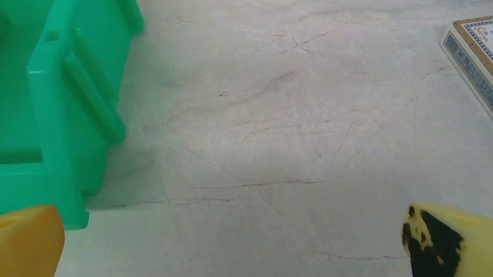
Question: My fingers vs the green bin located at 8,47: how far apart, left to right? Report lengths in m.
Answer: Around 0.161 m to the left.

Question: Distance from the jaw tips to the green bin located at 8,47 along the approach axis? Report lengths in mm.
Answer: 168 mm.

